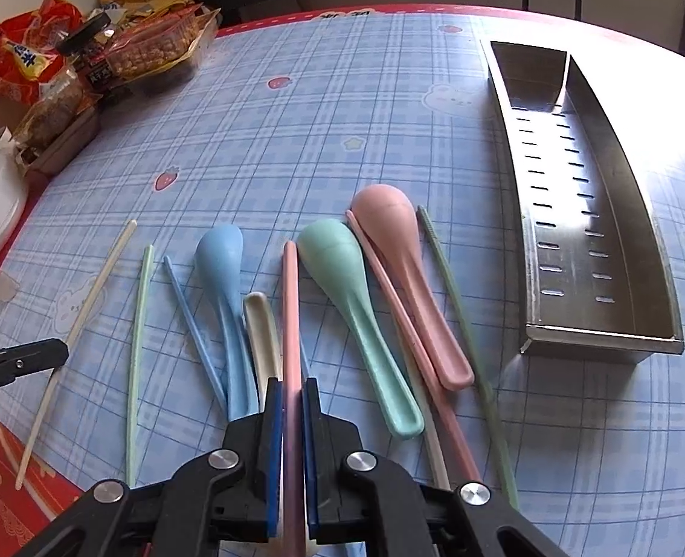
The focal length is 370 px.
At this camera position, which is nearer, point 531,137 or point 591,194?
point 591,194

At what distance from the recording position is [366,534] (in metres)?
0.065

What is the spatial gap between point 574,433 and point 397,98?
29.0cm

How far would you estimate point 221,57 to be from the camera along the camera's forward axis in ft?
1.404

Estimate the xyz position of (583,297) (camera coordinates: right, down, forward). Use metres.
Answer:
(0.144, 0.009, 0.187)

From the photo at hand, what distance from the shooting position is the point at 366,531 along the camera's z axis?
65 mm

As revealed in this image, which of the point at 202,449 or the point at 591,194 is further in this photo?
the point at 591,194

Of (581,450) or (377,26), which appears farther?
(377,26)

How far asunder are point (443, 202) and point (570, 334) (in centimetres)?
12.6

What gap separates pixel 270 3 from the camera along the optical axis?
0.929 m

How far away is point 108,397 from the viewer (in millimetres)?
207

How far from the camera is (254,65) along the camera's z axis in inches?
15.43

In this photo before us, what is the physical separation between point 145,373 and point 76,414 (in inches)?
2.81

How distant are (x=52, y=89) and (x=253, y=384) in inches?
17.91

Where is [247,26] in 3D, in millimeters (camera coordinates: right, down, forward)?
(-134, -403, 479)

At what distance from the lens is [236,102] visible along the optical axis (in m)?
0.351

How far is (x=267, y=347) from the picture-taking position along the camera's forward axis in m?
0.201
